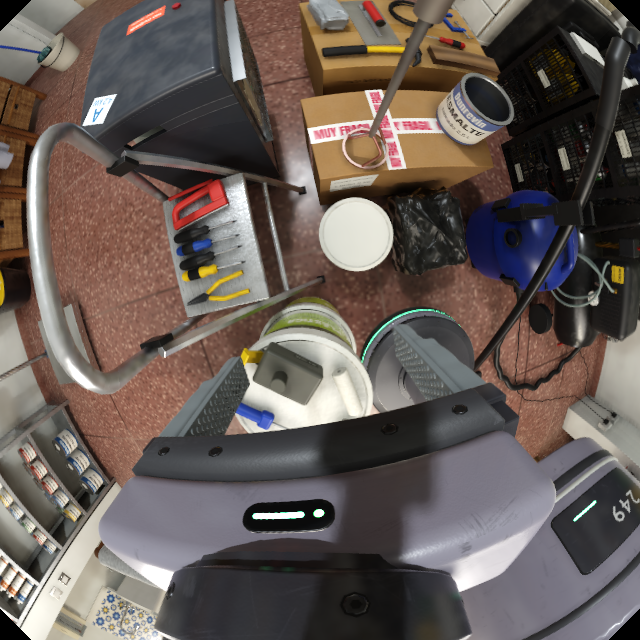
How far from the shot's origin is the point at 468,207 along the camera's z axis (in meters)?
0.918

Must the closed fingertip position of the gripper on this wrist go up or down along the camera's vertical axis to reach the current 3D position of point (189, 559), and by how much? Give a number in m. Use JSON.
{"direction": "down", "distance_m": 0.021}

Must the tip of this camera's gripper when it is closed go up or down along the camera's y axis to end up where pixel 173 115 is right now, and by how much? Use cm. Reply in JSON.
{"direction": "up", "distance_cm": 38.5}

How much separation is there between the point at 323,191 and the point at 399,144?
0.265m

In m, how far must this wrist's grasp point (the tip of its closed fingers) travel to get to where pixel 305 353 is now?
0.312

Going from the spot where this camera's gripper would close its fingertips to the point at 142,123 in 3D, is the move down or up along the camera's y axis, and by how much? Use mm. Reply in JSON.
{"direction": "up", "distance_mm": 368}

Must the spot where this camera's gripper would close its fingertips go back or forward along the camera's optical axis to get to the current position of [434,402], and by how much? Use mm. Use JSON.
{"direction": "back", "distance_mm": 115}

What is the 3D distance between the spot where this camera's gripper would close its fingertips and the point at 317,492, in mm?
138

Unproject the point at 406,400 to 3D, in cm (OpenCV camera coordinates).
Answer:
(29.9, 27.9, 83.6)

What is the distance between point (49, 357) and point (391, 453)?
6.763ft

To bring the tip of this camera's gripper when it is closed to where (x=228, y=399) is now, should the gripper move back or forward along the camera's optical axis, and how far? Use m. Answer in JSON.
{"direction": "back", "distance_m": 0.037}

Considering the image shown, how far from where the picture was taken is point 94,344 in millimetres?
1084

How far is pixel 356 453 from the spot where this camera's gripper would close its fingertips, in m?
0.127

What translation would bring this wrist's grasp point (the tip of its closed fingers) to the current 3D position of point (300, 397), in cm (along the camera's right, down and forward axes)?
(-3.5, 11.5, 27.7)

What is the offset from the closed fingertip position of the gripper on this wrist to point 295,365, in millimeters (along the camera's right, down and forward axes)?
(-42, 52, 262)

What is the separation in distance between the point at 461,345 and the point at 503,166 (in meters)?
0.899

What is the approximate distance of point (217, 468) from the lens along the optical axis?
0.192 ft

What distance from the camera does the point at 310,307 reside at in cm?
74.8

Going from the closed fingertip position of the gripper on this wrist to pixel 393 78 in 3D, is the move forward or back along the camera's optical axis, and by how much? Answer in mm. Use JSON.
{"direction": "forward", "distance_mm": 70}

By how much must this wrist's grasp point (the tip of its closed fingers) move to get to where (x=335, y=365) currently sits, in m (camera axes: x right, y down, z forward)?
(0.031, 0.062, 0.315)
